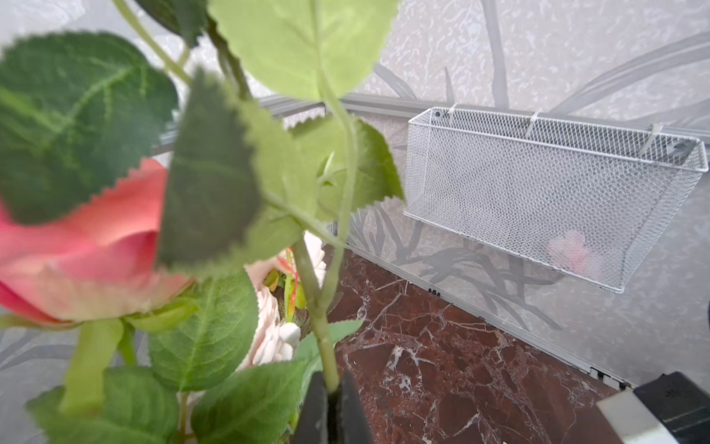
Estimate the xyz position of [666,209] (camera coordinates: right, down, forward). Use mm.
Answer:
(381, -14, 376)

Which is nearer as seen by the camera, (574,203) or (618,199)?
(618,199)

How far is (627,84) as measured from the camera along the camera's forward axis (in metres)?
0.415

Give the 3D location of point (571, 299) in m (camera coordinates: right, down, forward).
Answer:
(0.413, 0.139, 0.571)

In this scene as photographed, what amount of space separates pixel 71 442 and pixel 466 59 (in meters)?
0.615

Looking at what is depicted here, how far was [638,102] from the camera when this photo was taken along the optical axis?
16.40 inches

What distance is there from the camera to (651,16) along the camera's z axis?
14.98 inches

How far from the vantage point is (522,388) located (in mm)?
502

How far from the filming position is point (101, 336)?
84 millimetres

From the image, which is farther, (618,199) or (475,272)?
(475,272)

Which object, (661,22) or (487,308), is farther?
(487,308)

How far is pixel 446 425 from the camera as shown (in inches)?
17.78

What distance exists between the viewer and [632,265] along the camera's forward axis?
15.85 inches

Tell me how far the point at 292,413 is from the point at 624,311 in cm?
64.0

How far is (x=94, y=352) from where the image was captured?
8.1 cm

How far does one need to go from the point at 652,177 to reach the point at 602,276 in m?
0.133

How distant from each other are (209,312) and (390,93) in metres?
0.608
